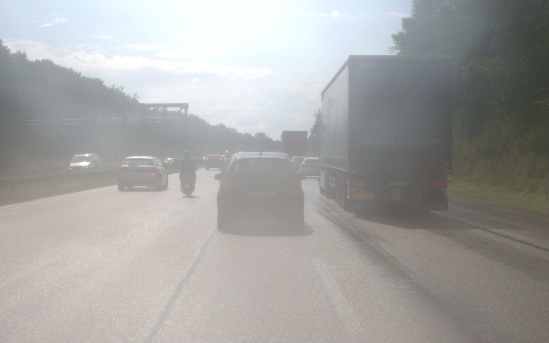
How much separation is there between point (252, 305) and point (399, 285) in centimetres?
206

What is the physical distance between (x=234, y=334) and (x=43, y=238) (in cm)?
992

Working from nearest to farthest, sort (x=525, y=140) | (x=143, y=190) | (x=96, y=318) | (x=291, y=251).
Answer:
(x=96, y=318) → (x=291, y=251) → (x=143, y=190) → (x=525, y=140)

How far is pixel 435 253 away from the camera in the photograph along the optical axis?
15.7m

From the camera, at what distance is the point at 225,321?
8.92 metres

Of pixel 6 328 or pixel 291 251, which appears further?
pixel 291 251

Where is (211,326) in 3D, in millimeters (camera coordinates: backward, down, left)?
(-8772, 1409, 545)

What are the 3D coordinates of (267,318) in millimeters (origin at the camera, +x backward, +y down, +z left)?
(-9235, 1407, 48)

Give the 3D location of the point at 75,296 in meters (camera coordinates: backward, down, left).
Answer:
(-10.59, 1.38, 2.14)

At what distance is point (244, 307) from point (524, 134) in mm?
43683

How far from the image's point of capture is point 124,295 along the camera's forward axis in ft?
34.9

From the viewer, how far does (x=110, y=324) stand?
29.3 ft

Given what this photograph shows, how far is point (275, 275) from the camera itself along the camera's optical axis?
12383 mm

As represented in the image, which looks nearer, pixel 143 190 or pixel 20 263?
pixel 20 263

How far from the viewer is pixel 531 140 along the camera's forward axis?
4404 cm

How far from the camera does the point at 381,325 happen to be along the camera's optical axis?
8927 millimetres

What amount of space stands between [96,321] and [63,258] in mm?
5697

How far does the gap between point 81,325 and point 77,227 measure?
1177 centimetres

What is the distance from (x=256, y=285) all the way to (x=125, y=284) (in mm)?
1546

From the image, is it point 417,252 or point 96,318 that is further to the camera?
point 417,252

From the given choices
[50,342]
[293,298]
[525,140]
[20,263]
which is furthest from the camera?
[525,140]

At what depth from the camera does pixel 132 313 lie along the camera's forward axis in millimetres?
9400

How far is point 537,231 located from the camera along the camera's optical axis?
794 inches
